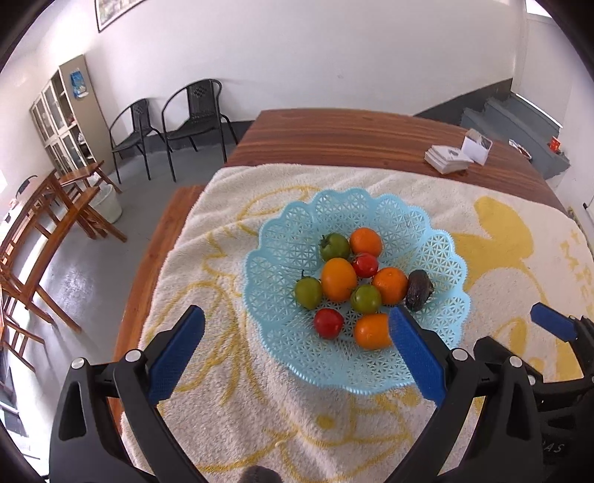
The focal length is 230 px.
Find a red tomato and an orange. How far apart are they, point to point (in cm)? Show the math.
Red tomato: pixel (329, 321), depth ~ 19.3 cm
Orange: pixel (339, 277), depth ~ 21.0 cm
Gap in the image plane ~ 3.8 cm
Depth gap = 21.0 - 19.3 = 1.7 cm
Straight-line distance = sqrt(gap in the image plane**2 + depth gap**2) = sqrt(3.8**2 + 1.7**2) = 4.2 cm
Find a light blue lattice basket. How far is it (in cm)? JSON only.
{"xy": [287, 250], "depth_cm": 24.5}
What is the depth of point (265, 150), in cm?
45.0
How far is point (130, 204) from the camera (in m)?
1.679
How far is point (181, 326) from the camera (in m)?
0.085
